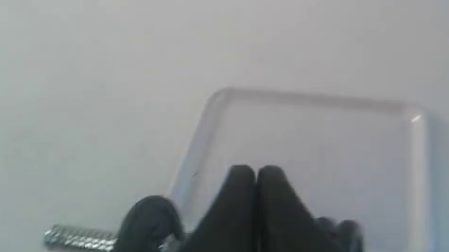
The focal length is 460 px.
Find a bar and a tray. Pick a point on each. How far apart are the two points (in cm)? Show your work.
Bar: pixel (80, 240), depth ≈ 47.1 cm
Tray: pixel (325, 144), depth ≈ 53.0 cm
Offset across the image ≈ 27.0 cm
Depth offset = 53.0 - 47.1 = 5.9 cm
Distance = sqrt(offset across the image^2 + depth offset^2) = sqrt(27.0^2 + 5.9^2) = 27.6 cm
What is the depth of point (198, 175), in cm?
52.0
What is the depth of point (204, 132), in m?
0.559
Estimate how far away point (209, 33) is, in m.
0.688
